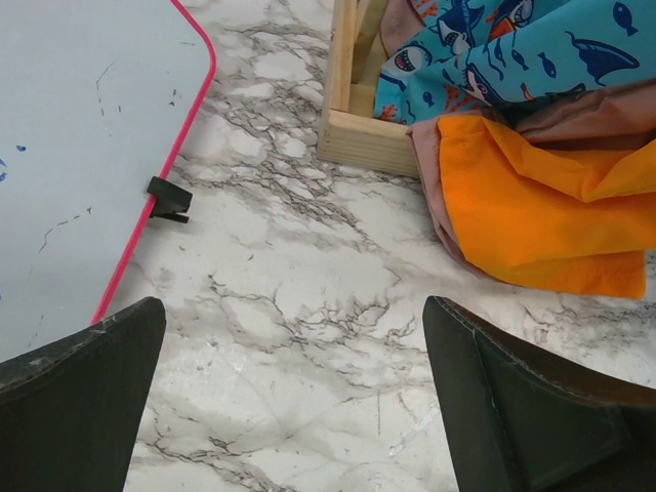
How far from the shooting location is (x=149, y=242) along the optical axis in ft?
1.144

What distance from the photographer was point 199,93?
36.3cm

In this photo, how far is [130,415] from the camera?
119mm

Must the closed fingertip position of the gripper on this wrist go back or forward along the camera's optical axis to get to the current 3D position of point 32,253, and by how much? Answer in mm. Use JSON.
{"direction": "forward", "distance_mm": 107}

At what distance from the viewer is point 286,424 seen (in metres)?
0.318

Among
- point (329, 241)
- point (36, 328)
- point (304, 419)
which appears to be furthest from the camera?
point (329, 241)

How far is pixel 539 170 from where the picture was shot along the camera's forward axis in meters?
0.329

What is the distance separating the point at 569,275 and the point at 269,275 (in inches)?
10.49

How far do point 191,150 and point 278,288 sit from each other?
0.147 m

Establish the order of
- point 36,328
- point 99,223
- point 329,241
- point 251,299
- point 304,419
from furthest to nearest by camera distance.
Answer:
point 329,241 → point 251,299 → point 304,419 → point 99,223 → point 36,328

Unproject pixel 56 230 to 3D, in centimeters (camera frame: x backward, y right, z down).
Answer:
(-26.7, -16.7, -1.0)

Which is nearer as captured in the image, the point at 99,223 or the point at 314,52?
the point at 99,223

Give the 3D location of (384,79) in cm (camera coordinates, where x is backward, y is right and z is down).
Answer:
(-44.3, 5.6, -16.5)

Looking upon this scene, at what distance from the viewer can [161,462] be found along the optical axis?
0.292 metres

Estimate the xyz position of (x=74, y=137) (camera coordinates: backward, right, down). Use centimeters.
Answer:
(-27.7, -16.1, -6.9)

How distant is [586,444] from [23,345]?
285 millimetres

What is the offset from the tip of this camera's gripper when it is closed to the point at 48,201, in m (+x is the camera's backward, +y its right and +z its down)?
(-0.115, -0.159, -0.048)

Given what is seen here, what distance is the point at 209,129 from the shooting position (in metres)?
0.402

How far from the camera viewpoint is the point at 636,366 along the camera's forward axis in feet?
1.310

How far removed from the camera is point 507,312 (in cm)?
39.4

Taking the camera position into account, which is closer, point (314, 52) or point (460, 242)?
point (460, 242)

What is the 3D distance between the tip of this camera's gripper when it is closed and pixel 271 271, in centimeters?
21.6

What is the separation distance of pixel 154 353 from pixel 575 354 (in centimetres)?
37.7

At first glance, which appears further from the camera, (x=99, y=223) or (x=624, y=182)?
(x=99, y=223)

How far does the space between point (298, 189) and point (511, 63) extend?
0.193 meters

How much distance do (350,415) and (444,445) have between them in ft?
0.251

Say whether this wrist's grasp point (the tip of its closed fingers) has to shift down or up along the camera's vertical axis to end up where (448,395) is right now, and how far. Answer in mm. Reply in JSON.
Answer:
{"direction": "down", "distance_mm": 21}
